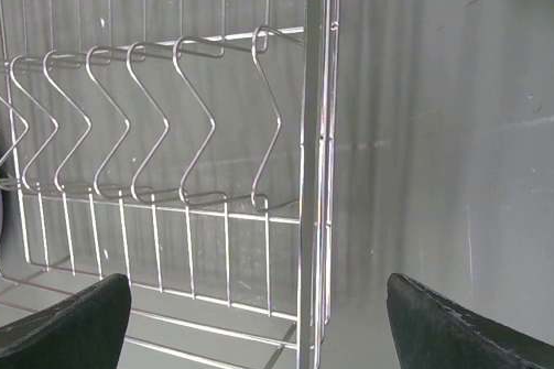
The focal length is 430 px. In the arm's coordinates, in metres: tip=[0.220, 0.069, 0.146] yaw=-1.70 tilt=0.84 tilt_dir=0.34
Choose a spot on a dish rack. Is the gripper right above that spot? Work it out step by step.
Dish rack: pixel (162, 143)
Spot straight below the gripper: (357, 227)
Gap right in the picture ≈ -0.150 m
Gap up in the picture ≈ 0.052 m
Picture right, in the arm's axes = (cos(yaw), sin(yaw)) = (cos(-1.70), sin(-1.70)) = (-0.129, -0.992)
Picture up, in the arm's axes = (-sin(yaw), cos(yaw)) = (0.992, -0.129)
Move = gap right · picture right + gap up · picture up = -0.150 · (-0.129, -0.992) + 0.052 · (0.992, -0.129) = (0.071, 0.142) m
Goal = tip + move = (0.220, 0.069) + (0.071, 0.142) = (0.291, 0.211) m
Length of the move = √(0.071² + 0.142²) = 0.159 m
Lined up (within 0.02 m)? 0.159 ≥ 0.02, so no
